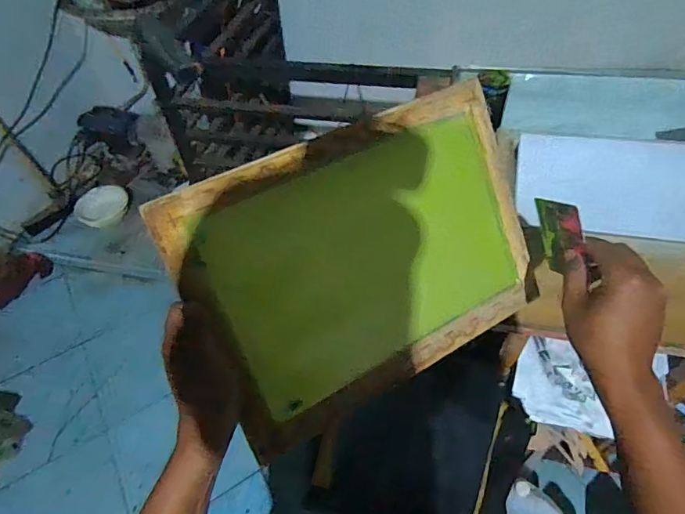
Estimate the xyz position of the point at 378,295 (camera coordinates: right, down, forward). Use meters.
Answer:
(0.037, 0.039, 0.453)

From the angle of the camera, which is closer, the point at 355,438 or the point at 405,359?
the point at 405,359

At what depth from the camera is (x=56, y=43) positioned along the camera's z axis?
1789mm

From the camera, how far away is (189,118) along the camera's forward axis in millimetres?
1354

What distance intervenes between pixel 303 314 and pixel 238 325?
0.211 ft

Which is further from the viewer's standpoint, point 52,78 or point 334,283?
point 52,78

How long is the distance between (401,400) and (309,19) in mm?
1595

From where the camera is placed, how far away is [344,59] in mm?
2067

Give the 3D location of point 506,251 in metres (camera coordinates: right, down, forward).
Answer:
(0.181, -0.005, 0.496)

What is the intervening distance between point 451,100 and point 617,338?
26.8 cm

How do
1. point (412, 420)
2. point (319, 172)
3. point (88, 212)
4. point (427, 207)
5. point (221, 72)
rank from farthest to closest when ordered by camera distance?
point (88, 212)
point (221, 72)
point (412, 420)
point (427, 207)
point (319, 172)

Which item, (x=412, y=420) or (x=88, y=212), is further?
(x=88, y=212)

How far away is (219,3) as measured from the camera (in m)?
1.667

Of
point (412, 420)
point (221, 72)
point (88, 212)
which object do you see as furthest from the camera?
point (88, 212)

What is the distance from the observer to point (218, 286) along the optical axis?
383 millimetres

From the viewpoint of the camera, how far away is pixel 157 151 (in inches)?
93.34

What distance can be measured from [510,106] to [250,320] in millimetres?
853

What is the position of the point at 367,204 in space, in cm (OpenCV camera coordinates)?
(2.5, -5.2, 44.0)

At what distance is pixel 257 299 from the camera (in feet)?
1.323

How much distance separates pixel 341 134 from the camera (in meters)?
0.417

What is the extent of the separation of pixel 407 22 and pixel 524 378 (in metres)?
1.812

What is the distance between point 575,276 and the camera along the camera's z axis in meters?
0.413

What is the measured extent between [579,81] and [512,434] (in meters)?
0.865
